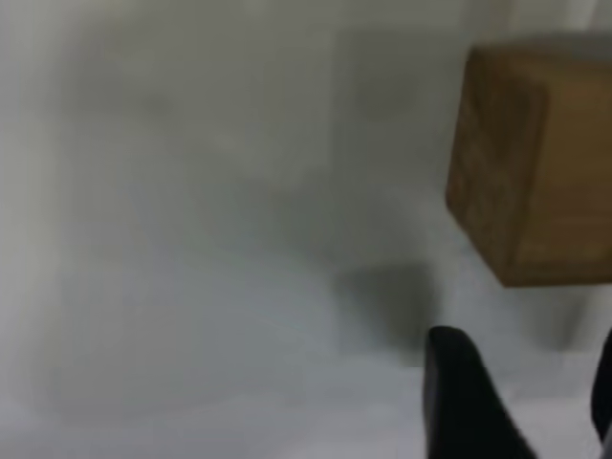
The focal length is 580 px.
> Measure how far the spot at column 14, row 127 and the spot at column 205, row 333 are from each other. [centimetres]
Best guess: 5.9 cm.
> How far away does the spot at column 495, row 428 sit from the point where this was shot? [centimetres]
8.8 cm from the camera.
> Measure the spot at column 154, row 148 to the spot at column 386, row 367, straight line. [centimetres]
Best guess: 7.7 cm.
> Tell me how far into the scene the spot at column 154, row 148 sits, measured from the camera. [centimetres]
Somewhere near 11.7 cm.
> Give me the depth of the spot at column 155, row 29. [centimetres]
10.7 cm.
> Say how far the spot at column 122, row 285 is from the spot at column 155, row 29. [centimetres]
roughly 5.5 cm
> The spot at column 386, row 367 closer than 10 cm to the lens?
no
